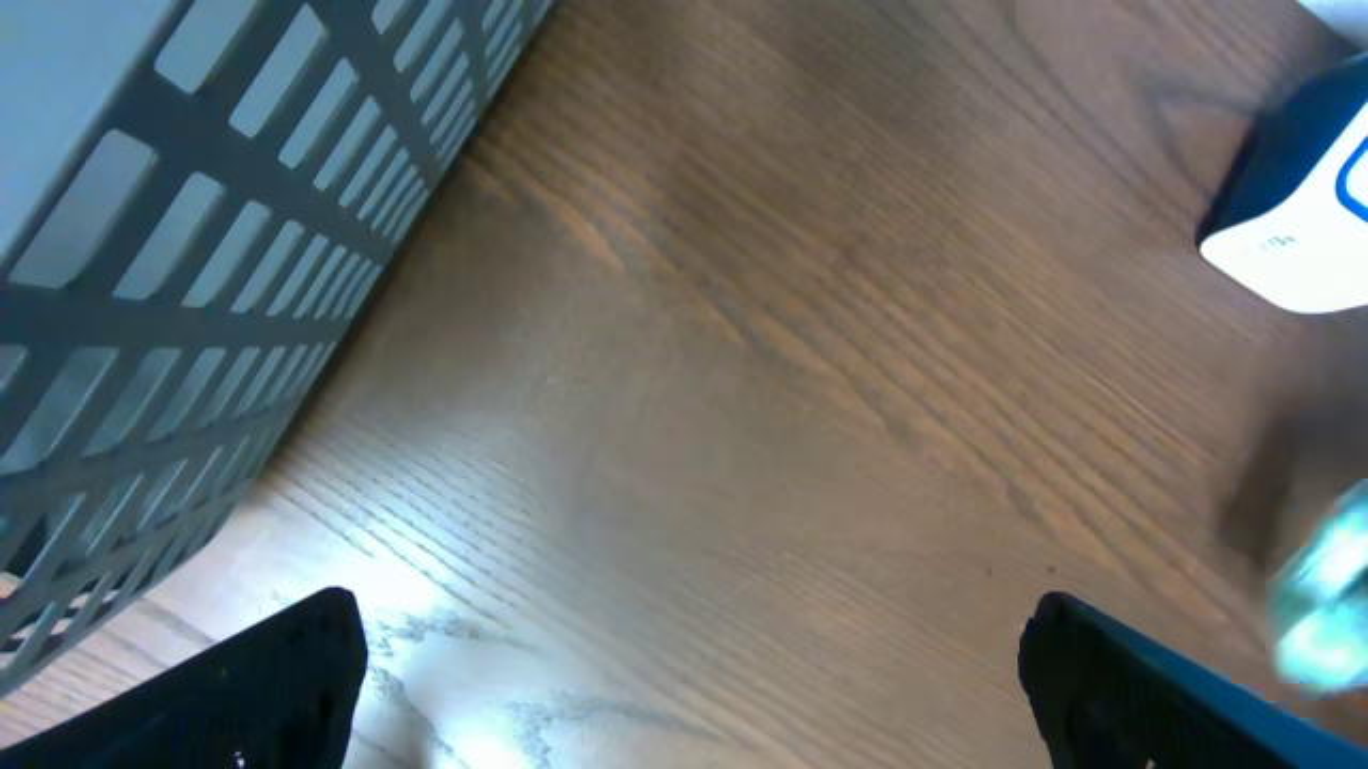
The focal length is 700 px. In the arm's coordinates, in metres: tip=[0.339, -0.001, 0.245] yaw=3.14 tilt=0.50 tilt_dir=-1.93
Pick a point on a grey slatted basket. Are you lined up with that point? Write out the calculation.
Grey slatted basket: pixel (193, 265)
Spot straight below the gripper: (590, 457)
Gap right in the image ≈ -0.092 m
Gap up in the image ≈ 0.059 m
Image right, in the arm's axes = (cos(yaw), sin(yaw)) = (cos(3.14), sin(3.14)) = (-1.000, 0.002)
Image up, in the arm's axes = (-sin(yaw), cos(yaw)) = (-0.002, -1.000)
Move = gap right × image right + gap up × image up = -0.092 × (-1.000, 0.002) + 0.059 × (-0.002, -1.000) = (0.092, -0.059) m
Goal = tip + move = (0.339, -0.001) + (0.092, -0.059) = (0.431, -0.060) m
Distance to move = √(0.092² + (-0.059)²) = 0.109 m
Lined up (within 0.02 m)? 0.109 ≥ 0.02, so no
